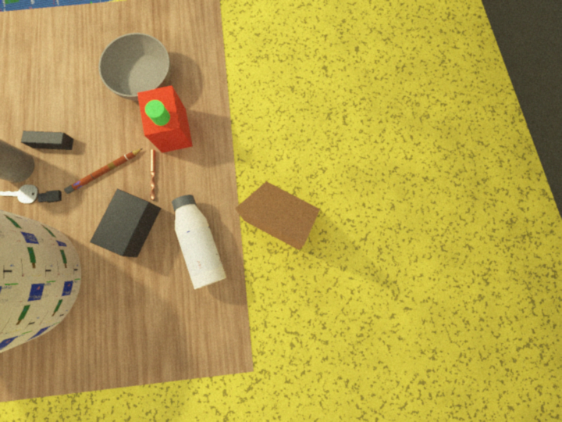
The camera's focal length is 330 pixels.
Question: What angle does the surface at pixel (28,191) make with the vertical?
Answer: About 89 deg

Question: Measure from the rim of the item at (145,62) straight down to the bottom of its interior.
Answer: About 3.1 centimetres

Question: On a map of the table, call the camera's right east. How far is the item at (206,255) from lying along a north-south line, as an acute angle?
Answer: About 22 deg

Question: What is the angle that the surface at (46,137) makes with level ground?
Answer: About 0 deg

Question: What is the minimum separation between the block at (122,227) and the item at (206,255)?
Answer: About 2.2 centimetres

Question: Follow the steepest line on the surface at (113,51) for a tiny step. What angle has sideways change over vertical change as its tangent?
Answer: About 14 deg

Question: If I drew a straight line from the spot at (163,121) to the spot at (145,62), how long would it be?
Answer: About 15.2 centimetres

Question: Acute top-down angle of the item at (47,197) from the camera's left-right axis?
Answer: About 7 deg

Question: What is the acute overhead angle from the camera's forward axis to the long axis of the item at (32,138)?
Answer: About 89 deg

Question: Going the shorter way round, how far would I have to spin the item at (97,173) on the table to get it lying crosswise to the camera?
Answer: About 32 deg

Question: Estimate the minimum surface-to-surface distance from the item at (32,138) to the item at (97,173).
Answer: About 4.9 centimetres

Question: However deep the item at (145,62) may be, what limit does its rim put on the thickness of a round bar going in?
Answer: About 9.4 centimetres

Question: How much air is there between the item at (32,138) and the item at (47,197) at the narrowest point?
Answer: About 6.1 centimetres

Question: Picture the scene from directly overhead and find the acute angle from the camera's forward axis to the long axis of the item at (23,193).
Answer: About 90 deg

